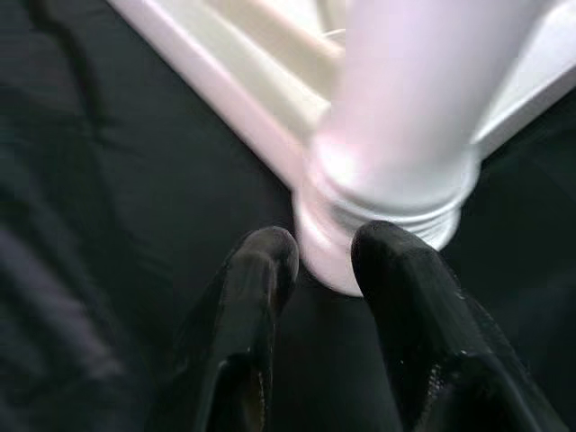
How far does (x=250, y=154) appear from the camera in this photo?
183 mm

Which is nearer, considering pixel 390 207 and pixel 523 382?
pixel 523 382

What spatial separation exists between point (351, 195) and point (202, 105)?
0.442ft

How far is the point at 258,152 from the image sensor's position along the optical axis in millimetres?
180

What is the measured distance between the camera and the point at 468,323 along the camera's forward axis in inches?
2.31

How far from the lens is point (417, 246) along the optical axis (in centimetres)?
7.4

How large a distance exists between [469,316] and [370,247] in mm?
29

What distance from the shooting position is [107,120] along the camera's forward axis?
205 mm

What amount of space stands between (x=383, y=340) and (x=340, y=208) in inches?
1.80

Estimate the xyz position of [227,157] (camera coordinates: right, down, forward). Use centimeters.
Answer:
(-3.1, -2.9, 18.4)

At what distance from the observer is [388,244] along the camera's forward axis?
79mm

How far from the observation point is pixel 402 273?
0.231 feet

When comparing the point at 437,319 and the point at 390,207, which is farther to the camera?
the point at 390,207

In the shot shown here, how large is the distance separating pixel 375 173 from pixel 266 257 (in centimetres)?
3.9

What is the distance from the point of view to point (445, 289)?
0.06m

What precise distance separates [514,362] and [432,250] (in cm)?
2.4

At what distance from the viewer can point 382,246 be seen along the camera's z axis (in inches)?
3.17

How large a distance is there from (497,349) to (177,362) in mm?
51

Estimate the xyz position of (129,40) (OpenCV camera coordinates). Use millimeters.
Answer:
(-108, -119, 242)

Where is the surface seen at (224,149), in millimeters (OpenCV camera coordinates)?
(-33, -34, 187)
